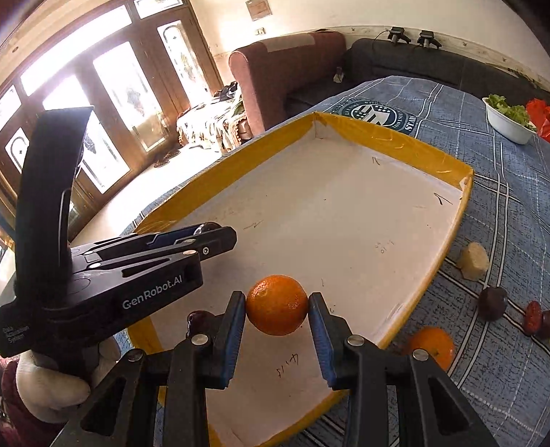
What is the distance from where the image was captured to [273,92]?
1.194m

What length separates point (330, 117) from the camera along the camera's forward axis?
0.271 m

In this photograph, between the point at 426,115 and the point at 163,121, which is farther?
the point at 163,121

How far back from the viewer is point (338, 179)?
23.5 centimetres

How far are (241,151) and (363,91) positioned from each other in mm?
356

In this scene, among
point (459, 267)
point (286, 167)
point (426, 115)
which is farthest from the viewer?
point (426, 115)

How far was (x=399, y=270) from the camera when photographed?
15.0 cm

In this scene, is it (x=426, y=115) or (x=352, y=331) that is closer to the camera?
(x=352, y=331)

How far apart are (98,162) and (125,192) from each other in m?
0.618

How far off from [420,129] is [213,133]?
1.833 meters

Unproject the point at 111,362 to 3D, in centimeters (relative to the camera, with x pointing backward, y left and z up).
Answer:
(-8.8, 10.2, -8.3)

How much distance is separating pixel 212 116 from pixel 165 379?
81.87 inches

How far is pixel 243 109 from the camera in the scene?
1624 millimetres

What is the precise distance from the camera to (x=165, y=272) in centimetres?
8.5

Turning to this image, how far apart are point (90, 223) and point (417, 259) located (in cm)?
328.5

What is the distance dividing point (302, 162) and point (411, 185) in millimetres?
134

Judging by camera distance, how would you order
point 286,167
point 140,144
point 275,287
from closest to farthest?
point 275,287 → point 286,167 → point 140,144

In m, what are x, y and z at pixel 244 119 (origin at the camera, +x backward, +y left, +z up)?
(-1.462, 0.216, 0.757)

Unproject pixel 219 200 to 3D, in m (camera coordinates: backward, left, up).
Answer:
(-0.255, 0.066, 0.028)

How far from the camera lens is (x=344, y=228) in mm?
190

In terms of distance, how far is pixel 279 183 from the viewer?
0.252 m

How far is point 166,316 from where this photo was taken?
167mm

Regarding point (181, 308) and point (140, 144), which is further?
point (140, 144)
